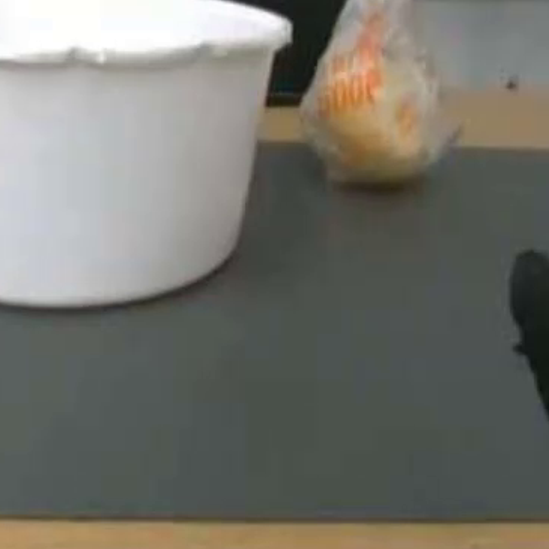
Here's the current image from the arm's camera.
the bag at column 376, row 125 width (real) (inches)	3.3
